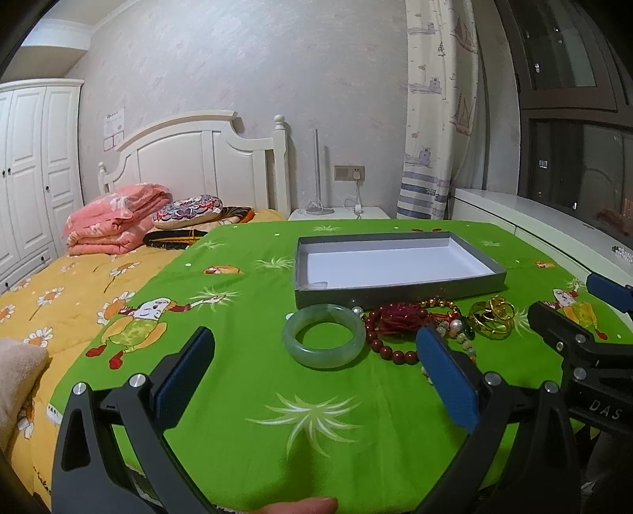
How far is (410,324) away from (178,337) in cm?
24.8

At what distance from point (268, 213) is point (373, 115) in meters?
0.834

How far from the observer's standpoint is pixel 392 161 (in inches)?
51.57

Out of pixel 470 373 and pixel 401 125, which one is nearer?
pixel 470 373

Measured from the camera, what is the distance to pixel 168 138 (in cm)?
121.5

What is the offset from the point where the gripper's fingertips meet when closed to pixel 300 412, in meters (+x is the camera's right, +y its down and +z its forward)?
(-0.011, 0.079, 0.027)

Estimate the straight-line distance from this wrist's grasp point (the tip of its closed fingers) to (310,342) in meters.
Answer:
0.111

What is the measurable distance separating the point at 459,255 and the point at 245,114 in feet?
4.494

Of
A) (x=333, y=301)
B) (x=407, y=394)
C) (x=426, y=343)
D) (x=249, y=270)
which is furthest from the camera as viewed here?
(x=249, y=270)

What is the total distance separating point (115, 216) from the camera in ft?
3.075

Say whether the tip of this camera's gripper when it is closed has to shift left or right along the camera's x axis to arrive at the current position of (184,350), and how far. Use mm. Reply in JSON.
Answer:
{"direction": "left", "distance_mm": 53}

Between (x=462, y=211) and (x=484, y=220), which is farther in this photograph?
(x=462, y=211)

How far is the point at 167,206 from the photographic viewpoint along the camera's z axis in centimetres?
105.5

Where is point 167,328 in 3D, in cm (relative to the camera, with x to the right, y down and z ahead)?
(-17.7, 8.2, 24.5)

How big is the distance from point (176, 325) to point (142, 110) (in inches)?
71.42

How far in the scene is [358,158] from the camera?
4.307 feet

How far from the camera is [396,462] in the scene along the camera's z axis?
112 millimetres

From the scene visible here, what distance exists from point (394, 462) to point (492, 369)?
130 mm

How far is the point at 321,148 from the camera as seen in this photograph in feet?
4.252

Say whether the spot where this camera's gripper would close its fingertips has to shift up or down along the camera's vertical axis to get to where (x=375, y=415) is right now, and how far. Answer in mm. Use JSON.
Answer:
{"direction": "down", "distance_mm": 80}

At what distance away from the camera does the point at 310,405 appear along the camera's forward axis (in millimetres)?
163

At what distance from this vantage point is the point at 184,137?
1220 millimetres

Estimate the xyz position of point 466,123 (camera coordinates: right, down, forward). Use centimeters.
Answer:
(58.7, -53.2, 70.5)

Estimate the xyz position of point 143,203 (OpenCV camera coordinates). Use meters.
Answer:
(-0.980, -0.323, 1.111)

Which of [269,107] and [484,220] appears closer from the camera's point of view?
[484,220]

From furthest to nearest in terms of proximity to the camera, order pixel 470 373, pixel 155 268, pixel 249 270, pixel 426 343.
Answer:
pixel 155 268
pixel 249 270
pixel 426 343
pixel 470 373

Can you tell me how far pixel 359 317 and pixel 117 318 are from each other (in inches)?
12.69
